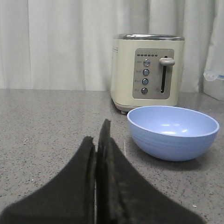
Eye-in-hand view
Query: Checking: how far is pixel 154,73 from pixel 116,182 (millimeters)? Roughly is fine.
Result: 444mm
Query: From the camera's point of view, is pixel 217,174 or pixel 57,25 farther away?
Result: pixel 57,25
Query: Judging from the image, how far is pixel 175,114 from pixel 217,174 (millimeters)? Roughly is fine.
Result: 126mm
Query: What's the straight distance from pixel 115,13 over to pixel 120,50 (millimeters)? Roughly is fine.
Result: 264mm
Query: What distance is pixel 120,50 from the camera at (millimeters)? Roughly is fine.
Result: 501mm
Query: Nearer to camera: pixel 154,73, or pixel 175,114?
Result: pixel 175,114
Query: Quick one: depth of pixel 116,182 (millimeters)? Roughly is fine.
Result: 73mm
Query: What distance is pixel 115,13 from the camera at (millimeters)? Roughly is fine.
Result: 703mm
